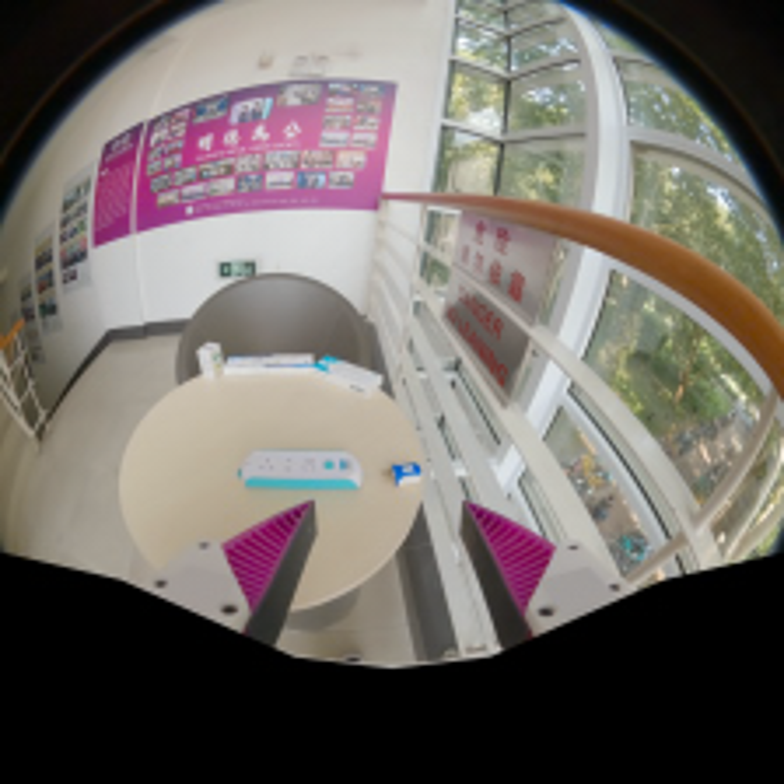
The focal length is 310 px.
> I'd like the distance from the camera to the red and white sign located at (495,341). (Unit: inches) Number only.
22.0
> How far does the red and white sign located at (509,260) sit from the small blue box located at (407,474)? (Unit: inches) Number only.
16.1
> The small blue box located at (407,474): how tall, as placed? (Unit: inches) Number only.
0.9
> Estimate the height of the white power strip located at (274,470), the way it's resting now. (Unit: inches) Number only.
1.3
